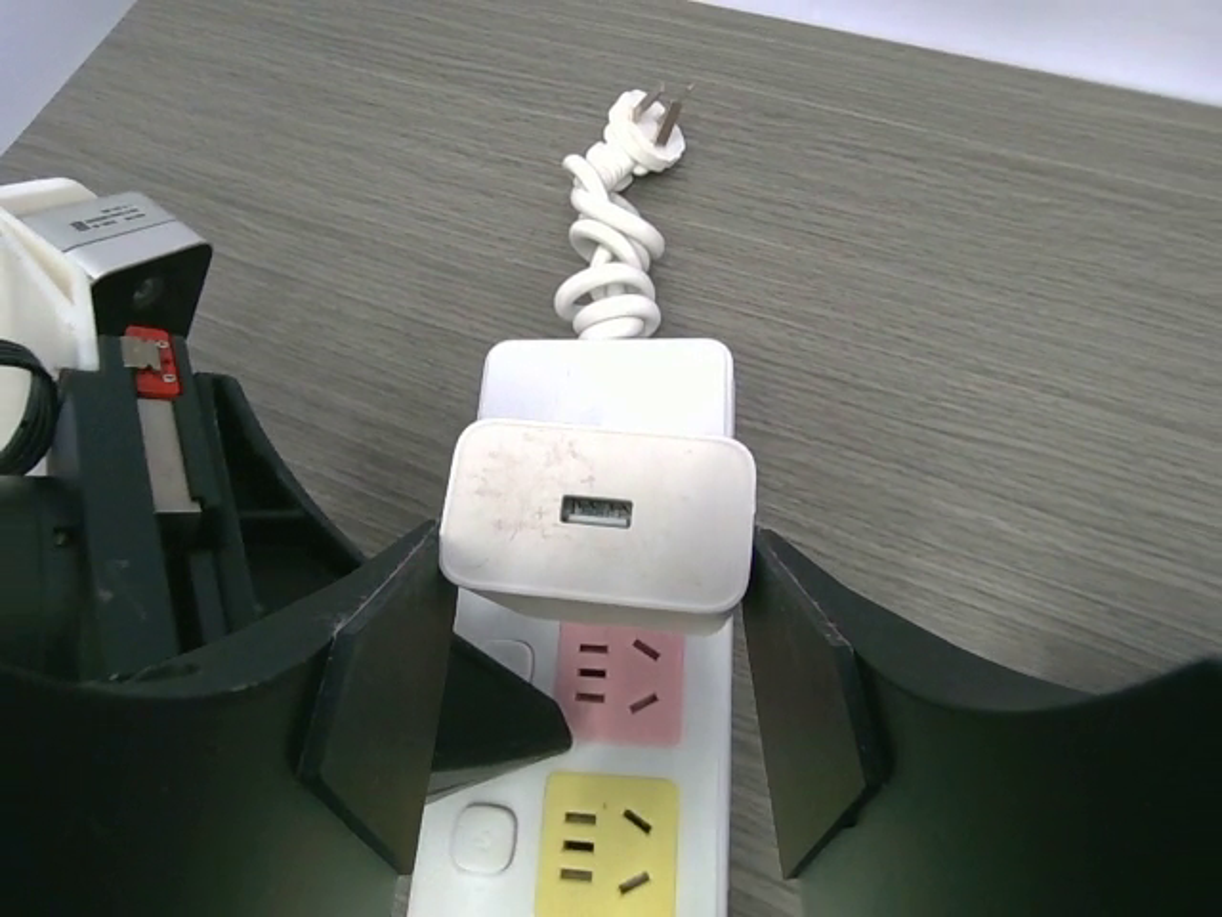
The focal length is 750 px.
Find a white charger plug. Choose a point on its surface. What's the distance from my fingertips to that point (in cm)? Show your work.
Where the fingertips would meet: pixel (599, 548), depth ≈ 14.9 cm
White charger plug: pixel (596, 518), depth ≈ 12.7 cm
Forward = object depth - fingertip depth = 12.7 - 14.9 = -2.2 cm
Right of the fingertips ≈ 0.0 cm
Down from the fingertips ≈ -0.8 cm
Straight-line distance = √(forward² + right² + down²) = √((-2.2)² + 0.0² + (-0.8)²) = 2.3 cm
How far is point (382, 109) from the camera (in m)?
0.324
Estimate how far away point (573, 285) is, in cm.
24.5
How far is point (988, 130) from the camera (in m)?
0.279
